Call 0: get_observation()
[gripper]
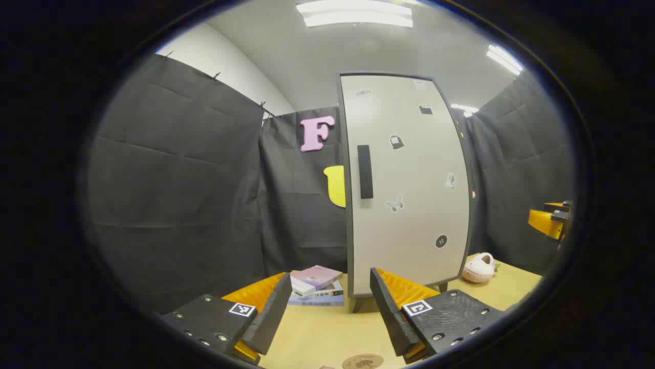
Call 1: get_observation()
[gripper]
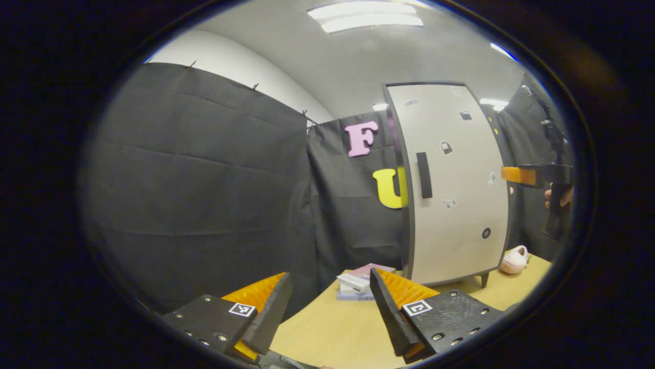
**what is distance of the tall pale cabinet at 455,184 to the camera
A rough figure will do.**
16 inches

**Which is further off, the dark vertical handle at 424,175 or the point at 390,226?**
The point at 390,226

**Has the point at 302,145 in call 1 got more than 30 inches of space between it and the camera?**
Yes

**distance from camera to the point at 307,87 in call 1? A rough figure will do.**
98 inches

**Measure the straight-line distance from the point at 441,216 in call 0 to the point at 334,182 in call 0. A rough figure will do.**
32 inches

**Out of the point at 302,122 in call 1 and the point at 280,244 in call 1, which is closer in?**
The point at 280,244 in call 1

